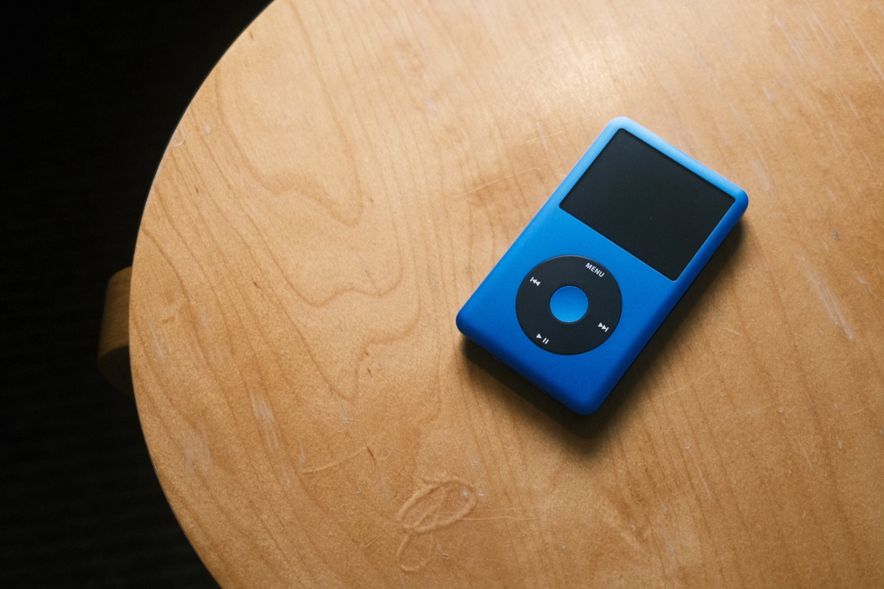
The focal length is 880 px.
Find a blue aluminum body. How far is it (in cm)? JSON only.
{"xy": [627, 271], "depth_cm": 33.1}
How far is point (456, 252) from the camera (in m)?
0.347
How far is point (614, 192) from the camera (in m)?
0.340
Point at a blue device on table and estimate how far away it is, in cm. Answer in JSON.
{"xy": [603, 263], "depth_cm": 33.3}
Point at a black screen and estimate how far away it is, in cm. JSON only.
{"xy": [648, 203], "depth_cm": 33.8}
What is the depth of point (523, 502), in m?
0.322
